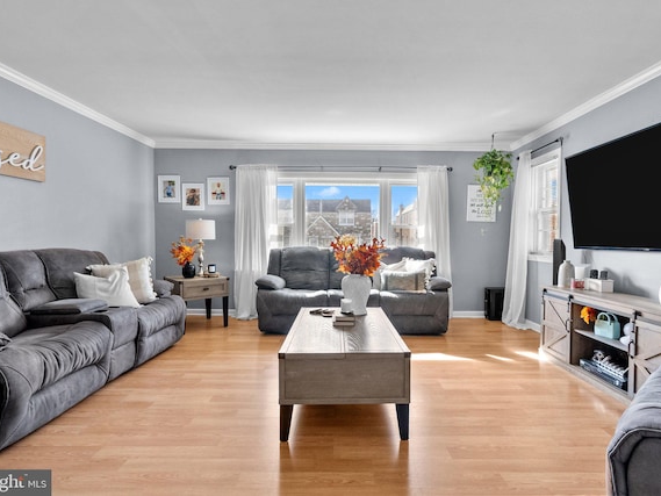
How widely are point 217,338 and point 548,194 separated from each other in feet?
13.7

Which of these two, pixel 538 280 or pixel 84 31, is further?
pixel 538 280

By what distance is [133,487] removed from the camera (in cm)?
183

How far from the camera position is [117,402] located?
277 centimetres

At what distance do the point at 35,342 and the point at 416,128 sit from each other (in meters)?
4.10

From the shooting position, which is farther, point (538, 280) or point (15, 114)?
point (538, 280)

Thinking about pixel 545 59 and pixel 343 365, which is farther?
pixel 545 59

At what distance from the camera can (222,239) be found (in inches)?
225

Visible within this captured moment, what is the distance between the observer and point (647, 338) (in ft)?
8.31

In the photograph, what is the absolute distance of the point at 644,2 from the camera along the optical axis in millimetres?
2149

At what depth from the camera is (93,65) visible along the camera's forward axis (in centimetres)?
314

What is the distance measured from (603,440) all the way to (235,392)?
233 cm

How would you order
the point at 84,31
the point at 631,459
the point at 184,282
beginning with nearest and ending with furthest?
the point at 631,459
the point at 84,31
the point at 184,282

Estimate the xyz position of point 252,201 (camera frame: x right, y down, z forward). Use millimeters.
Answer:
(-1056, -633, 5528)

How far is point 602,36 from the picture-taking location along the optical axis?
2.52 metres

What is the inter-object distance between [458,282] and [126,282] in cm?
412

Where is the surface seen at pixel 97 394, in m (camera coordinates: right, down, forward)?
(-1.65, 1.04, 2.91)

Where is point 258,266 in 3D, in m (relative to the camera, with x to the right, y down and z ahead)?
(-0.98, 0.25, 5.53)

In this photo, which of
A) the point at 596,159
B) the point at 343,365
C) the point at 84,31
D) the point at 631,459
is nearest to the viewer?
the point at 631,459

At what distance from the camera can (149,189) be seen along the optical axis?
18.3ft

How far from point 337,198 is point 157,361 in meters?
3.16

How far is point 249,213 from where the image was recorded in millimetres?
5537

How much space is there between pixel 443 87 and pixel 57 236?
3.82 m
